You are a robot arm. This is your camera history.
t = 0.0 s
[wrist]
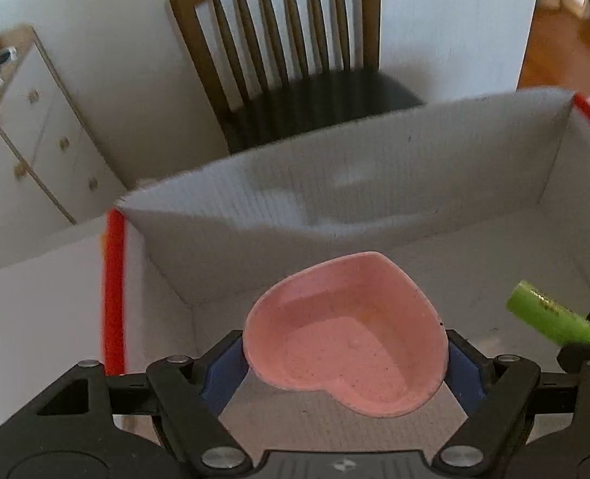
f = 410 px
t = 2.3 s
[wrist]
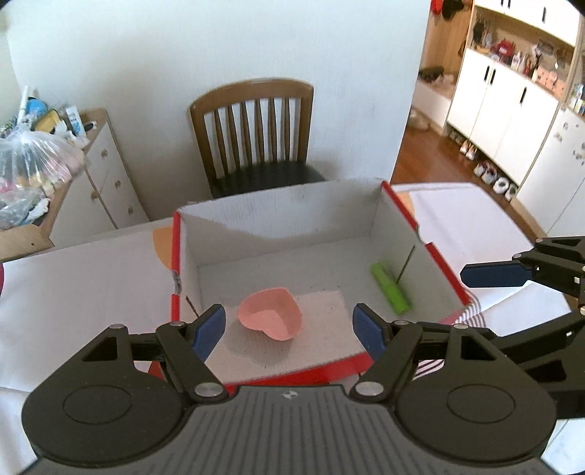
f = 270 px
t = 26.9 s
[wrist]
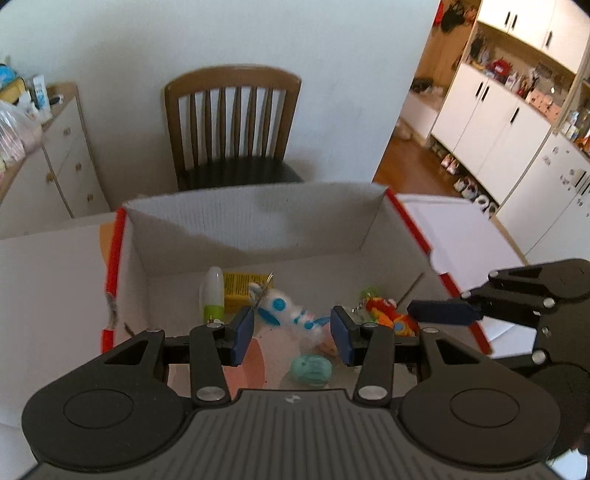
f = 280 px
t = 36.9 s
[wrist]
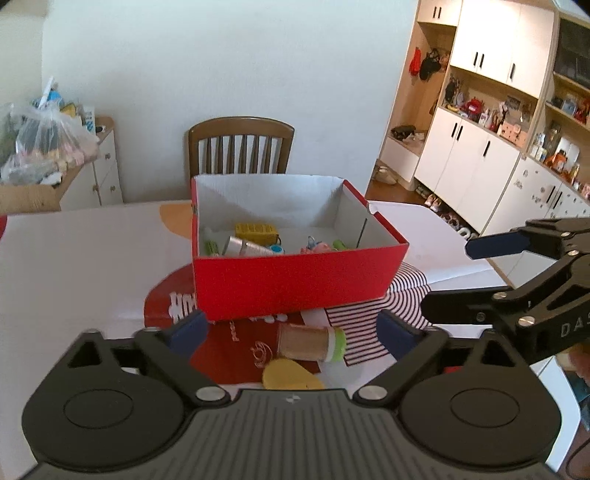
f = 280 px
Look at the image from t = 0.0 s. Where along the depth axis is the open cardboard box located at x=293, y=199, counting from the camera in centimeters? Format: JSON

{"result_cm": 22.2}

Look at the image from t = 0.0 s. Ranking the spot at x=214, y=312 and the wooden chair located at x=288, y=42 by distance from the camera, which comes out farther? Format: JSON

{"result": "wooden chair located at x=288, y=42"}

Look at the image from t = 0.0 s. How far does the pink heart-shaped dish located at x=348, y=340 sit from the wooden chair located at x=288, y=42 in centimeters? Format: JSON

{"result_cm": 89.3}

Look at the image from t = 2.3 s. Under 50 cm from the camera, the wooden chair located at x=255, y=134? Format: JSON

{"result": false}

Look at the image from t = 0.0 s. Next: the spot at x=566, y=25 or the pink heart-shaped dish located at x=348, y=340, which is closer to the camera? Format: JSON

{"result": "pink heart-shaped dish located at x=348, y=340"}

